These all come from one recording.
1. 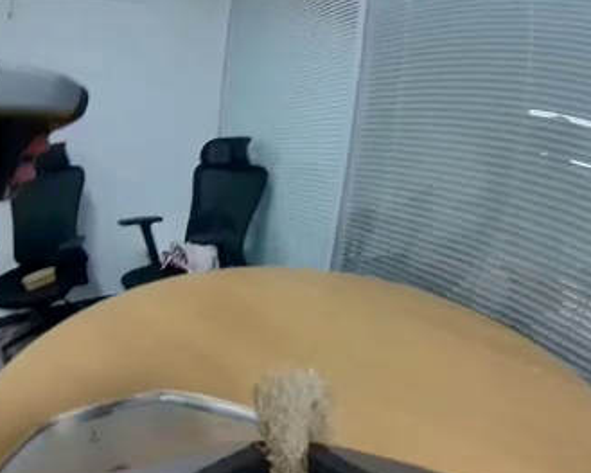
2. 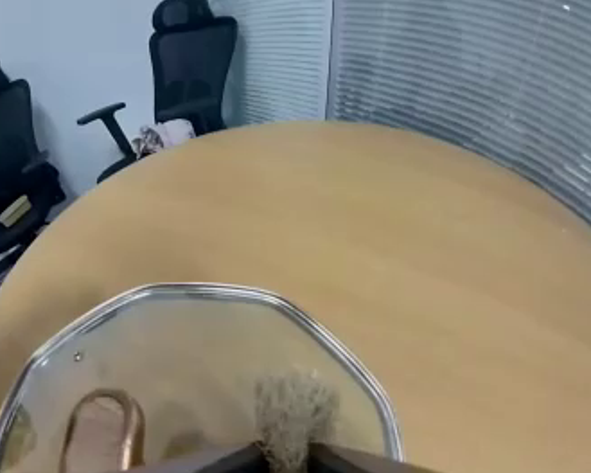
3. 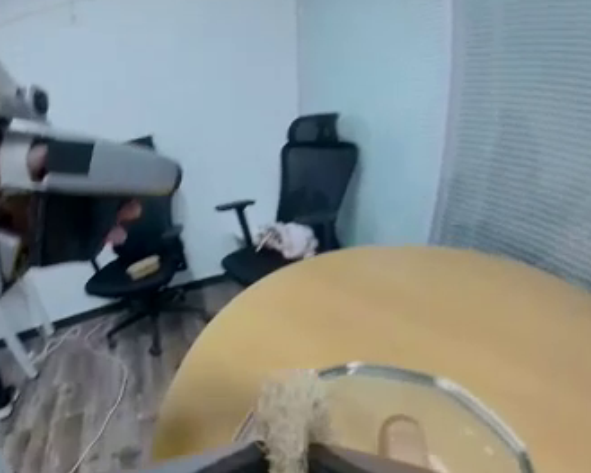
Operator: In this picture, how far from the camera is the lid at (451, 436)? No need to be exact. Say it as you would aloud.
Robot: twenty-one centimetres
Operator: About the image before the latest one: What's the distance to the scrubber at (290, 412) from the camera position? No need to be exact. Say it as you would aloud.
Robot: nine centimetres
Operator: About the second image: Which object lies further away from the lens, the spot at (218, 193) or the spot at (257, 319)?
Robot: the spot at (218, 193)
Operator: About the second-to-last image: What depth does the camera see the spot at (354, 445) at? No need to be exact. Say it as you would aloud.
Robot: thirteen centimetres
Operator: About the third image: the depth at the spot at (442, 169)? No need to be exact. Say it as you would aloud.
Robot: ninety-seven centimetres
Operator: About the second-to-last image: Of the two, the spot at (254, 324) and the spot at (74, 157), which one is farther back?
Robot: the spot at (74, 157)
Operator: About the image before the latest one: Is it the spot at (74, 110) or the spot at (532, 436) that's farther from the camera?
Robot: the spot at (74, 110)
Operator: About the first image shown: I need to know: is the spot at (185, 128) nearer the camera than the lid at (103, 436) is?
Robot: no
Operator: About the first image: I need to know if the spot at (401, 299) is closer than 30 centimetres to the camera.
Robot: no
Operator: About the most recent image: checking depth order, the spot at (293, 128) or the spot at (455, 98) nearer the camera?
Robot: the spot at (455, 98)
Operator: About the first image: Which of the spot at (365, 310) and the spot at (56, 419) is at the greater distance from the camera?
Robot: the spot at (365, 310)
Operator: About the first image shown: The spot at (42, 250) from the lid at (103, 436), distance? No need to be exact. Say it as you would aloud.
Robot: one hundred seventy-two centimetres
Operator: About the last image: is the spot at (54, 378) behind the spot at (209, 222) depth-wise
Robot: no
